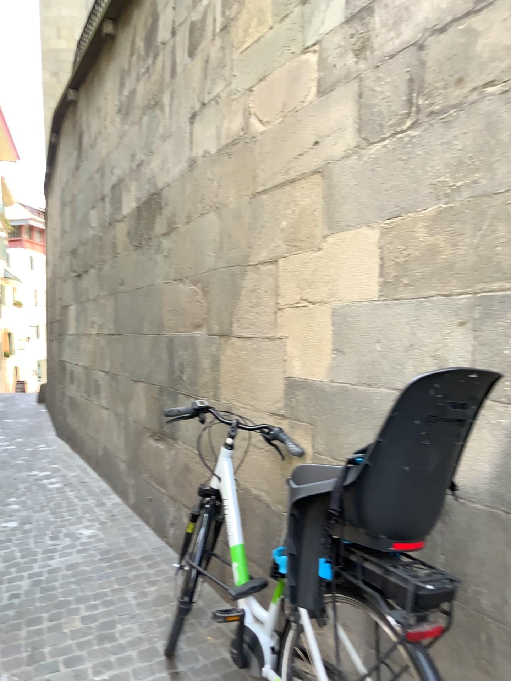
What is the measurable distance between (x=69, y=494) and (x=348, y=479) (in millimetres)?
4002

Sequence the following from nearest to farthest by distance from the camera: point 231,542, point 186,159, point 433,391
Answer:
1. point 433,391
2. point 231,542
3. point 186,159

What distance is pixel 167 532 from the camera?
348 cm

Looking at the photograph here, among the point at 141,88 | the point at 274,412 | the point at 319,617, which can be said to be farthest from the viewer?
the point at 141,88

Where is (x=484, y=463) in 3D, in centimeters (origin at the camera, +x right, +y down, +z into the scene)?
(63, 34, 155)

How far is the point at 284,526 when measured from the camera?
243 centimetres

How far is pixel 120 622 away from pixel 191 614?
347mm

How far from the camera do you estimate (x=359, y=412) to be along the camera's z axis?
6.61 feet

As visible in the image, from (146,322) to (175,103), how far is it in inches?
58.7

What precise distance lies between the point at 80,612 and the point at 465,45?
2934 millimetres

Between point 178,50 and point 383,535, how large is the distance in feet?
10.8

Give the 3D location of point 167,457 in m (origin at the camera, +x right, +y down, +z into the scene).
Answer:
(-0.58, 0.77, 3.66)

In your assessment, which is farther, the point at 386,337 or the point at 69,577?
the point at 69,577

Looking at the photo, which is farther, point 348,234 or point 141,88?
point 141,88

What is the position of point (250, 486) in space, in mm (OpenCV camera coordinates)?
(-29, 676, 2572)

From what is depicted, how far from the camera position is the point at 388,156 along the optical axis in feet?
6.22

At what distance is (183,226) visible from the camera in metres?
3.50

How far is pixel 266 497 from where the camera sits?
254cm

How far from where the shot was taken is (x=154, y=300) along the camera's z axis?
13.0ft

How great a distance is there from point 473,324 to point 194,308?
1.95 m

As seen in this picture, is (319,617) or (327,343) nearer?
(319,617)

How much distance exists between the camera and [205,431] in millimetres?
3236

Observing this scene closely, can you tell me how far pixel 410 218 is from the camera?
1.81 meters
